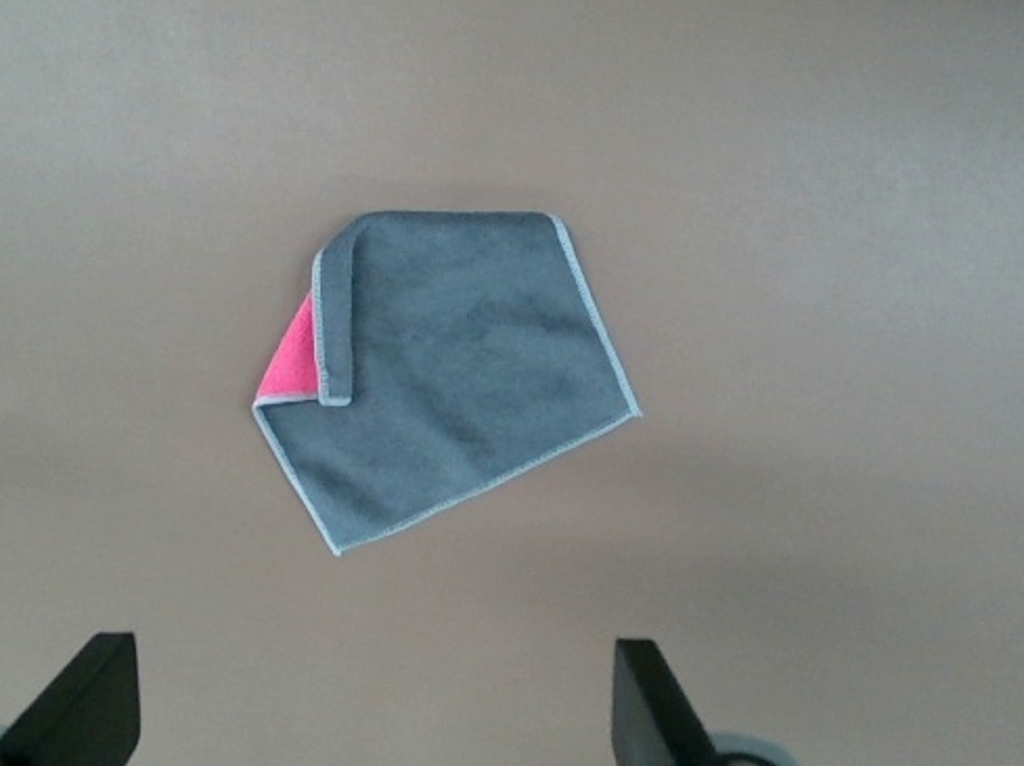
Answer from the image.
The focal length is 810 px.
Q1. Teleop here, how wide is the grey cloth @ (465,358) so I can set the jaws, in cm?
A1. Something like 24.1 cm.

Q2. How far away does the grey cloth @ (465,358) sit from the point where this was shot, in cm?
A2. The depth is 55.6 cm.

